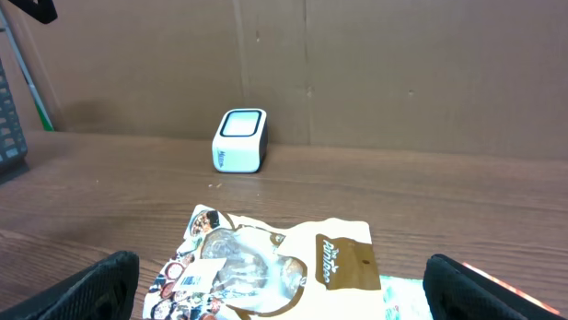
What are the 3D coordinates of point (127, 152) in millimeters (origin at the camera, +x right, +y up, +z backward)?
(-367, 17, -697)

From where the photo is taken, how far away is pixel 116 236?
1.362 ft

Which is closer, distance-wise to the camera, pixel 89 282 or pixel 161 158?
pixel 89 282

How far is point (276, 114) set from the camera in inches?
25.81

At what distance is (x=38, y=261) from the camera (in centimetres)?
38.0

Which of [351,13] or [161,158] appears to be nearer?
[351,13]

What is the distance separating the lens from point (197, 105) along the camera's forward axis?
71.3 cm

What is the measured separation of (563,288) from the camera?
11.52 inches

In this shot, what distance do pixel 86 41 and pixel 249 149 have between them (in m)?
0.556

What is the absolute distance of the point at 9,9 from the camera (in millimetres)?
782

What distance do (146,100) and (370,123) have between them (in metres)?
0.553

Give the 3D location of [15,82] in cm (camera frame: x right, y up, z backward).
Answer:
(-81.9, 23.6, -89.8)

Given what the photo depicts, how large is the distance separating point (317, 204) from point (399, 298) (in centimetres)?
20.6

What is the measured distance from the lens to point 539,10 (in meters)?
0.444

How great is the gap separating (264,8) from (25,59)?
758 millimetres

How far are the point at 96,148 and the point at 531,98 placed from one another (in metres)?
0.910

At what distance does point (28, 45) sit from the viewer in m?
0.818

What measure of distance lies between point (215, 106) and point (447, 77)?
0.480 metres

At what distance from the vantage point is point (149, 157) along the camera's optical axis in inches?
25.93

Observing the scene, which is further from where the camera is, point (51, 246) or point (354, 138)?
point (354, 138)

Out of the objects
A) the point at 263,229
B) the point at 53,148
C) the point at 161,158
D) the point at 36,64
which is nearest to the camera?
the point at 263,229

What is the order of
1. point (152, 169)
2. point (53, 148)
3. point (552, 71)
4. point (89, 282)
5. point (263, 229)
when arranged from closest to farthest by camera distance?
point (89, 282), point (263, 229), point (552, 71), point (152, 169), point (53, 148)

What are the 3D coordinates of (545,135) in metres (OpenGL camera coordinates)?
(0.447, 0.043, -0.508)
